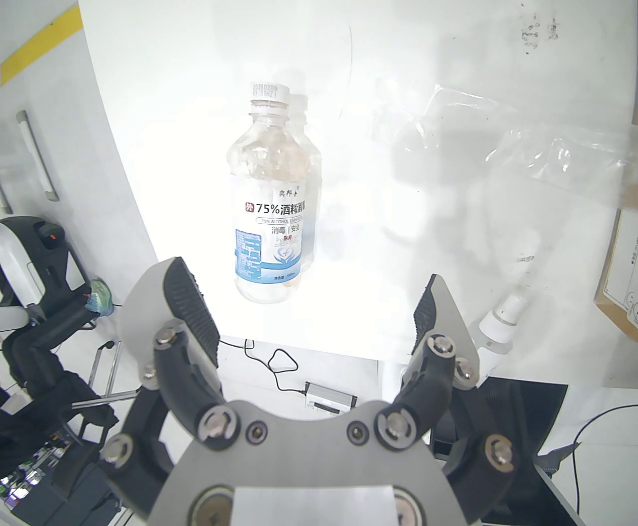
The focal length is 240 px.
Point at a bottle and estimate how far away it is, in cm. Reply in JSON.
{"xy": [269, 165], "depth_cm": 17.8}
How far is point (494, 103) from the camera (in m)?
0.162
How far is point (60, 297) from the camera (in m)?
1.284
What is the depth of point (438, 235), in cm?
21.5
